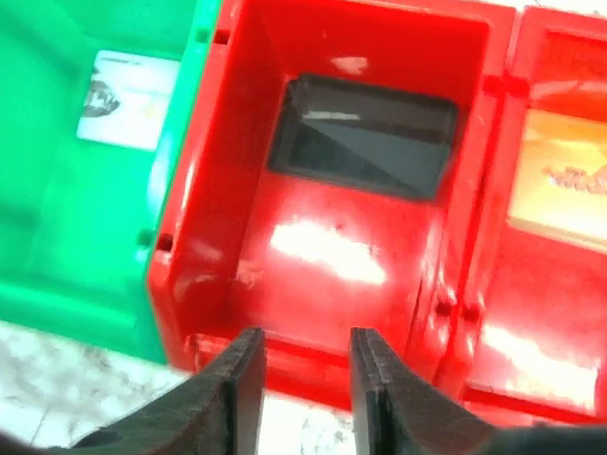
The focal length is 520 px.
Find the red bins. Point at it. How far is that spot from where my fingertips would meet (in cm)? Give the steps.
Where the fingertips would meet: at (308, 338), depth ≈ 14.9 cm
Red bins: at (348, 253), depth ≈ 27.5 cm
Ahead = object depth - fingertip depth = 27.5 - 14.9 = 12.6 cm
Right of the fingertips ≈ 1.5 cm
Down from the fingertips ≈ -2.9 cm
Distance = sqrt(ahead^2 + right^2 + down^2) = sqrt(12.6^2 + 1.5^2 + (-2.9)^2) = 13.0 cm
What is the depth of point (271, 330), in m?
0.275
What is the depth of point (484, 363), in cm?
26.1
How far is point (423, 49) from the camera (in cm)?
23.2
